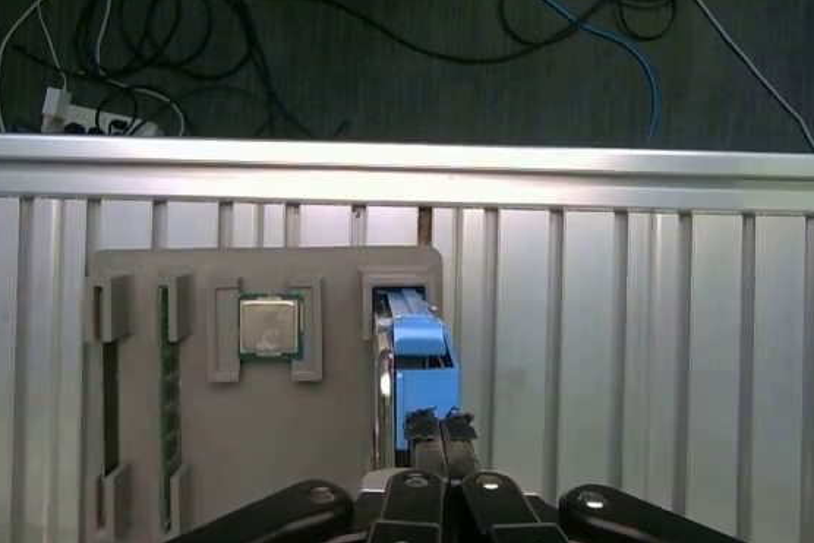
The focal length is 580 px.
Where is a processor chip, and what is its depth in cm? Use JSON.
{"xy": [268, 319], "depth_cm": 32.5}
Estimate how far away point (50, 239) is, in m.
0.34
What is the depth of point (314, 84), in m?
1.18
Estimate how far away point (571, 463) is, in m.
0.35
